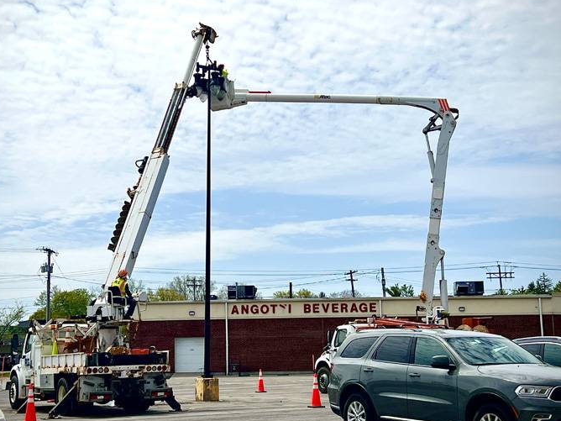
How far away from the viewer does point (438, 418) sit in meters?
10.9

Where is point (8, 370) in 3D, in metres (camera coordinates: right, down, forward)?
(-25.48, 14.96, 69.91)

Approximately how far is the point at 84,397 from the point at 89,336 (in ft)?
6.19

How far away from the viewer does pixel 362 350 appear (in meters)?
12.9

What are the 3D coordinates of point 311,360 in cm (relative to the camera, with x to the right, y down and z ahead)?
(199, 947, 4741)

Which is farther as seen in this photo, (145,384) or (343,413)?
(145,384)

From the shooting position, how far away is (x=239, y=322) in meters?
47.3

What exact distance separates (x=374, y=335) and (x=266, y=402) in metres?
9.51

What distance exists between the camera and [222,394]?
2694cm

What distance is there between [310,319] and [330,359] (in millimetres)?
22865

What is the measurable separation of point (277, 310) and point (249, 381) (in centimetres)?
968

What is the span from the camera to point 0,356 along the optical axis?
249ft

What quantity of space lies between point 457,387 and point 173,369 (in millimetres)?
38809

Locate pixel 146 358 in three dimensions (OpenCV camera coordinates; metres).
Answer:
(-3.46, 3.82, 19.32)

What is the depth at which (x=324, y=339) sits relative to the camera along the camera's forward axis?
47.1 metres

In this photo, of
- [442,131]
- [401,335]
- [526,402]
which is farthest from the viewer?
[442,131]

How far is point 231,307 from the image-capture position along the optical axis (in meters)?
47.5

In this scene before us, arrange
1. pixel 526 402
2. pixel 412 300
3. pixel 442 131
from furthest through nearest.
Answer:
pixel 412 300 > pixel 442 131 > pixel 526 402

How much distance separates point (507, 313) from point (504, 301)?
0.76 m

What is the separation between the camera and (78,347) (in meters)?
20.3

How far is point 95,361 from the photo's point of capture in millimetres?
18714

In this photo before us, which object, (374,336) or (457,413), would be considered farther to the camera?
(374,336)
